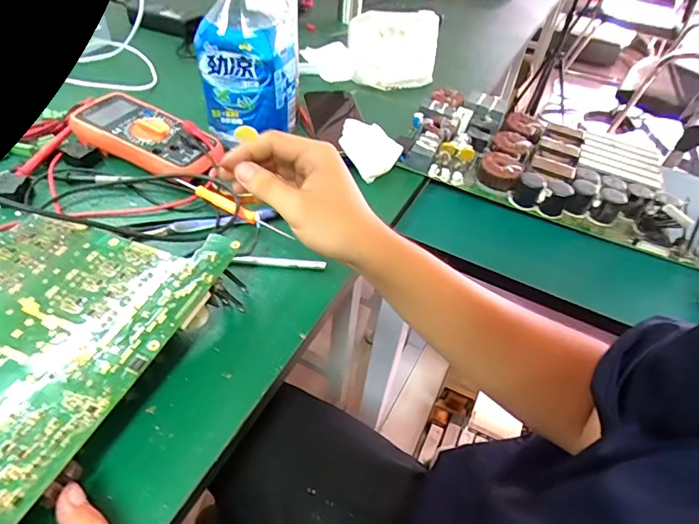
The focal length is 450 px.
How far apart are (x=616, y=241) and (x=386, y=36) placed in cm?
46.3

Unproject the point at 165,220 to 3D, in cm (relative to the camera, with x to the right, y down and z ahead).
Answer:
(-19.4, -4.4, 47.6)

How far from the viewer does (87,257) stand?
358 mm

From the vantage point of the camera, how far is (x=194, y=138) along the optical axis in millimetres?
522

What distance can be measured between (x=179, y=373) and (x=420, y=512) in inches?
10.19

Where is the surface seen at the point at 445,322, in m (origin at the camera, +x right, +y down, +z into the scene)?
(0.076, 0.048, 0.359)

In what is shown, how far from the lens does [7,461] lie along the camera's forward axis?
0.251 m

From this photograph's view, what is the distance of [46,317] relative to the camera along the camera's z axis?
12.51 inches

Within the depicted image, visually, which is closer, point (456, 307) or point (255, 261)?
point (456, 307)

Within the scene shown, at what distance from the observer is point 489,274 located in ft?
1.546

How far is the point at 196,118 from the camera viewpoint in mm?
661

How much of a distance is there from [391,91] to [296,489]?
58.8cm

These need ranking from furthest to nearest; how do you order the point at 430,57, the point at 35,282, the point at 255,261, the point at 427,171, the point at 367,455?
1. the point at 430,57
2. the point at 427,171
3. the point at 367,455
4. the point at 255,261
5. the point at 35,282

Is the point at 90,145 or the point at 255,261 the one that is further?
the point at 90,145

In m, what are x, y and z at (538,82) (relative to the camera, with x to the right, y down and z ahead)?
(0.890, -0.849, 2.132)

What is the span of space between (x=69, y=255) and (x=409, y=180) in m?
0.384

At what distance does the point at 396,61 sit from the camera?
0.750 m

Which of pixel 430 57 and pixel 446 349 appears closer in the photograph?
pixel 446 349

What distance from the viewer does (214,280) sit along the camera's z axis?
1.101ft

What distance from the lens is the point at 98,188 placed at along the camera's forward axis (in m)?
0.501

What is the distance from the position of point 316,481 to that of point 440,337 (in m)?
0.236

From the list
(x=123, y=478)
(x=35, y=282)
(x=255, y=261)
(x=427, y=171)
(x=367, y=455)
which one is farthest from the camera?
(x=427, y=171)

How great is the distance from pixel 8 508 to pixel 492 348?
0.321 metres
